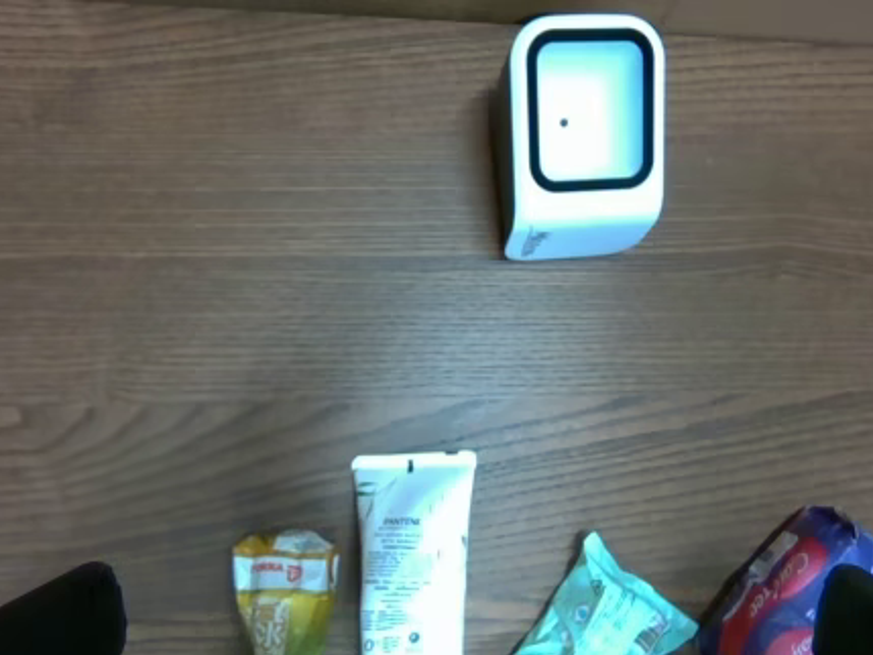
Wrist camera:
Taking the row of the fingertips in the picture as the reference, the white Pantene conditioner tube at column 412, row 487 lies above it.
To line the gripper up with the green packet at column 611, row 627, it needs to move 8.7 cm to the right.
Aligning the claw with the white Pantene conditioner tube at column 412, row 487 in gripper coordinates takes 2.7 cm to the left and 15.5 cm down.
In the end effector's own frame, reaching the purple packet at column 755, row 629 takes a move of 16.9 cm to the right, 22.6 cm down and 19.9 cm forward.
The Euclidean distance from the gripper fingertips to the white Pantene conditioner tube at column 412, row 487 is 28.5 cm.
